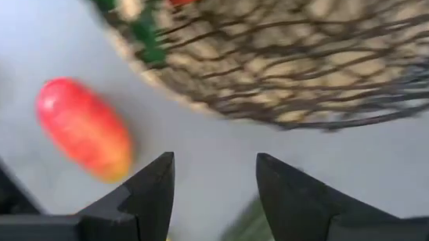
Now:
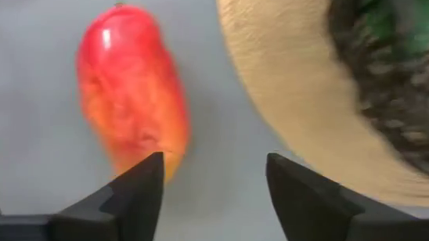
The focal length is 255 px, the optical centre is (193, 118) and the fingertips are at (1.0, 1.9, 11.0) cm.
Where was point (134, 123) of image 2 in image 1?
[89, 149]
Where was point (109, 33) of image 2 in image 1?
[49, 99]
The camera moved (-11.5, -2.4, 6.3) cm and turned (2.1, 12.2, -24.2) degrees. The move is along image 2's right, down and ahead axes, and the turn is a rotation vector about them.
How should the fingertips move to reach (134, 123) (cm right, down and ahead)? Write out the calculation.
Match in image 1: (89, 149)
Lens distortion: small
Corrected for the turn = (89, 149) rotated by (-2.1, -12.2, 24.2) degrees = (13, 99)
Shift in x = 13 − 134 = -121 px
Pixels from centre = 13 − 193 = -180 px
Depth = (focal length × move right − pixels from centre × move ahead) ÷ shift = (255 × (-11.5) − (-180) × 6.3) ÷ (-121) = (-2932.5 − (-1134)) ÷ (-121) = -1798.5 ÷ (-121) = 14.9 cm
Right of the camera = (x − centre x) × depth ÷ focal length = (134 − 193) × 14.9 ÷ 255 = -3.4 cm
Down from the camera = (y − centre y) × depth ÷ focal length = (123 − 118) × 14.9 ÷ 255 = 0.3 cm
From the fingertips = (right, down, depth) − fingertips = (-3.4, 0.3, 14.9) − (1.0, 1.9, 11.0) = (-4.4, -1.6, 3.9) cm
If I closed now, would that point be between the fingertips? no
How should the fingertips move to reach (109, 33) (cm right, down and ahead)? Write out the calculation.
Match in image 1: (49, 99)
Lens distortion: small
Corrected for the turn = (49, 99) rotated by (-2.1, -12.2, 24.2) degrees = (-8, 28)
Shift in x = -8 − 109 = -117 px
Pixels from centre = -8 − 193 = -201 px
Depth = (focal length × move right − pixels from centre × move ahead) ÷ shift = (255 × (-11.5) − (-201) × 6.3) ÷ (-117) = (-2932.5 − (-1266.3)) ÷ (-117) = -1666.2 ÷ (-117) = 14.2 cm
Right of the camera = (x − centre x) × depth ÷ focal length = (109 − 193) × 14.2 ÷ 255 = -4.7 cm
Down from the camera = (y − centre y) × depth ÷ focal length = (33 − 118) × 14.2 ÷ 255 = -4.7 cm
From the fingertips = (right, down, depth) − fingertips = (-4.7, -4.7, 14.2) − (1.0, 1.9, 11.0) = (-5.7, -6.6, 3.2) cm
If I closed now, would that point be between the fingertips? no
